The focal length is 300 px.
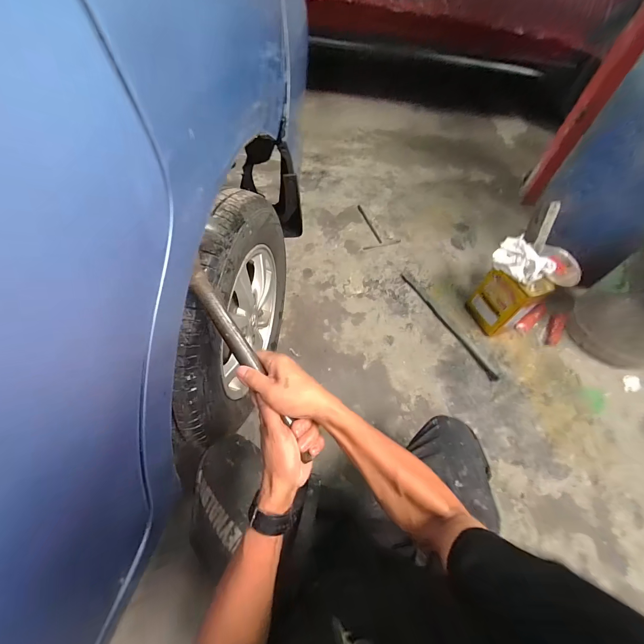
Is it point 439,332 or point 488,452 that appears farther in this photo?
point 439,332

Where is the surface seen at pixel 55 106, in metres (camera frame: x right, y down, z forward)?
(-0.171, -0.139, 0.192)

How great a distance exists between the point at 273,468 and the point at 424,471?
200mm

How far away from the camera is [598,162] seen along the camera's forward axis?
1.000 m

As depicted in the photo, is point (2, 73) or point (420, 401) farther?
point (420, 401)

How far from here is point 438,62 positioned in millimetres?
1821

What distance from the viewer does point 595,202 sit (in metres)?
1.079

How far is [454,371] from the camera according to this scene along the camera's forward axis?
1081mm

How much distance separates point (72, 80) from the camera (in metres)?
0.196

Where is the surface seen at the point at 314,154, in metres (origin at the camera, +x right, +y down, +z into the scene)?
(-0.048, -1.123, 2.008)

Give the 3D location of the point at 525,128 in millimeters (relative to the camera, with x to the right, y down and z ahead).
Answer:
(1254, -1189, 1838)

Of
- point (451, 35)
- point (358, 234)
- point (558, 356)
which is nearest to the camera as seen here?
point (558, 356)

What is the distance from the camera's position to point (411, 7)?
4.896 feet

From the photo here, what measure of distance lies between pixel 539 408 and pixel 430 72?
2.067m

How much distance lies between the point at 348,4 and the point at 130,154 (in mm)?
2125

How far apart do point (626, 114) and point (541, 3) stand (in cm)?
98.0

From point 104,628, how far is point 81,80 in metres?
0.592

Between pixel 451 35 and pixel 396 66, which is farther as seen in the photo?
pixel 396 66

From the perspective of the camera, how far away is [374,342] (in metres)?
1.137

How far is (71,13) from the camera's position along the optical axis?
0.619ft

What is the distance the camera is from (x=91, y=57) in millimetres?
205

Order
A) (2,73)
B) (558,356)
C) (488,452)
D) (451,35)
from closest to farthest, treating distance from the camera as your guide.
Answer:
(2,73), (488,452), (558,356), (451,35)

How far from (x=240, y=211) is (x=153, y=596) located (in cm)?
92.9
